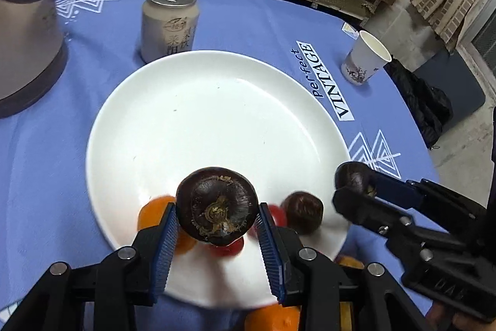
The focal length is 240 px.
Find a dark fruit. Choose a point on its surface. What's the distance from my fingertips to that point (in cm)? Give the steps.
Where the fingertips would meet: at (217, 210), depth ≈ 13.1 cm
Dark fruit: at (217, 207), depth ≈ 11.0 cm
Ahead = object depth - fingertip depth = 11.0 - 13.1 = -2.1 cm
Right of the fingertips ≈ 0.0 cm
Down from the fingertips ≈ -0.7 cm
Total distance = sqrt(ahead^2 + right^2 + down^2) = sqrt((-2.1)^2 + 0.0^2 + (-0.7)^2) = 2.2 cm
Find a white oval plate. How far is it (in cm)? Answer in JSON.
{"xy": [194, 110], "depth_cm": 25.0}
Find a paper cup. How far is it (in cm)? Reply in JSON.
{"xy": [369, 54], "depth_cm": 30.7}
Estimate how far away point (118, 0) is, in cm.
31.8
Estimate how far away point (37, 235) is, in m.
0.157
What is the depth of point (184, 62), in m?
0.249
